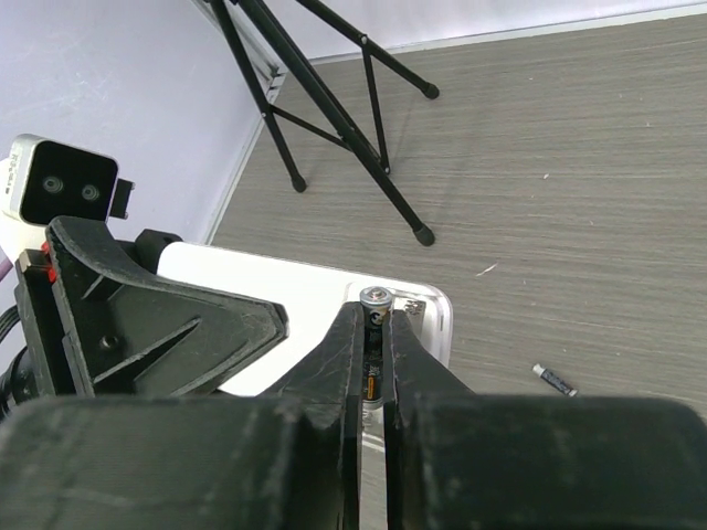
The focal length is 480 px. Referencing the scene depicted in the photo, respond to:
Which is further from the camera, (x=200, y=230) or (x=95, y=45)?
(x=200, y=230)

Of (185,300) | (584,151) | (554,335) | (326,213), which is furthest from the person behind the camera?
(326,213)

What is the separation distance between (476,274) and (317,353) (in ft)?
1.371

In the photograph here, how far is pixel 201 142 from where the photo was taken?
2.579ft

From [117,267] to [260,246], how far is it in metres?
0.478

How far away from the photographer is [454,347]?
0.477 m

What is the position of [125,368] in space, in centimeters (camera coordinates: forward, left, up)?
(18.9, 8.7, -4.0)

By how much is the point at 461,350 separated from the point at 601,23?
430 millimetres

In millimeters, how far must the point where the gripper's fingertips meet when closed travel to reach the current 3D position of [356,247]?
444

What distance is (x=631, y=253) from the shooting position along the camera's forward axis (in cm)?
42.9

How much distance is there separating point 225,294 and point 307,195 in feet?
1.660

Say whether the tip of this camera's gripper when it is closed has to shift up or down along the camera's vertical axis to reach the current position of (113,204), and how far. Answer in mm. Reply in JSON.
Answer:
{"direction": "up", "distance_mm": 50}

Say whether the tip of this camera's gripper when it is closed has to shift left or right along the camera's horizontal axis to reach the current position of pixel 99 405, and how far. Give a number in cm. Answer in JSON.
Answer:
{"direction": "left", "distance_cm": 2.5}

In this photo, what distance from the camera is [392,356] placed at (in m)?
0.103

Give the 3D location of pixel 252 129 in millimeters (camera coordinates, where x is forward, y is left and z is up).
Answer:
(808, 167, 225)

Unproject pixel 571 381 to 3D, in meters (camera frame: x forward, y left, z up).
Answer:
(0.409, -0.194, -0.103)

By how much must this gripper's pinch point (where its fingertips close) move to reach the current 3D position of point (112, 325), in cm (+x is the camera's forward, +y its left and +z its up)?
(5.3, 10.6, -0.7)

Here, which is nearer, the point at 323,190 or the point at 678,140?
the point at 678,140

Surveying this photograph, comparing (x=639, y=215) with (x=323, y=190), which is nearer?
(x=639, y=215)

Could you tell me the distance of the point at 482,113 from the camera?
584 millimetres

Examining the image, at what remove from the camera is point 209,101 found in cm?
78.8

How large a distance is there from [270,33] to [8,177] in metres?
0.245

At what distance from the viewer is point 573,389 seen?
15.98 inches

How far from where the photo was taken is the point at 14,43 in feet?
1.880

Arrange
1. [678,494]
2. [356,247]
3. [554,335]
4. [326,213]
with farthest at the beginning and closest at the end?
[326,213] → [356,247] → [554,335] → [678,494]

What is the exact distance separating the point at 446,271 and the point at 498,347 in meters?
0.104

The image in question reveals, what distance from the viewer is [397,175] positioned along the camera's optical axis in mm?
609
